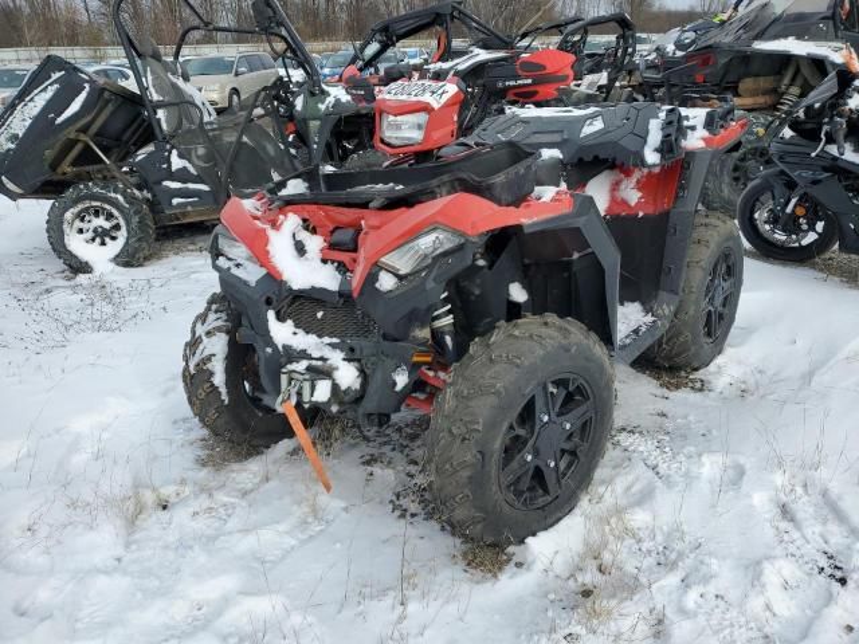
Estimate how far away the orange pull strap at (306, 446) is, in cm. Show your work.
Edge pixels: (284, 400), (330, 491)
True span ≈ 35.7 cm
Apparent span = √((330 - 284)² + (491 - 400)²) = 102 px
Focal length ≈ 700 px
Depth = focal length · true span / apparent span = 700 · 35.7 / 102 = 245.0 cm
